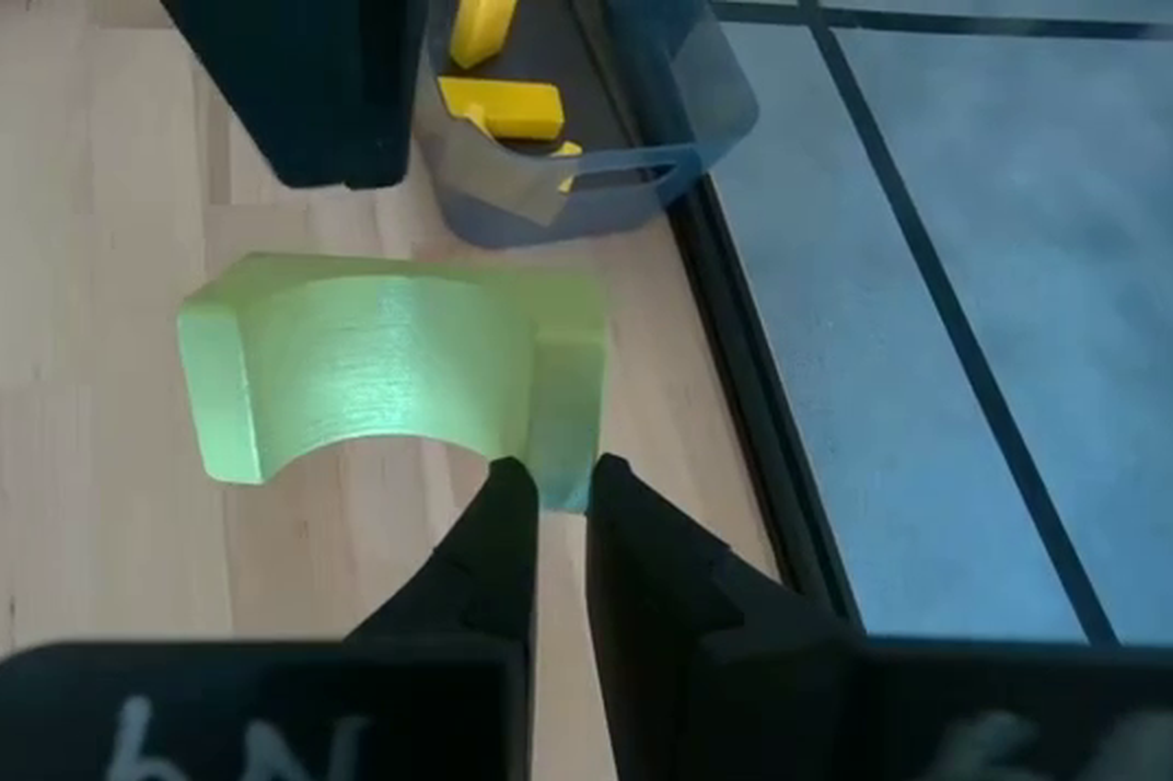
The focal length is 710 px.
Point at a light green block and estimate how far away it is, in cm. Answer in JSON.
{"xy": [373, 383], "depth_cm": 12.3}
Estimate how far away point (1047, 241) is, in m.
1.744
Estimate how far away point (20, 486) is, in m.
0.268
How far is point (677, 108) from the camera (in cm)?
37.0
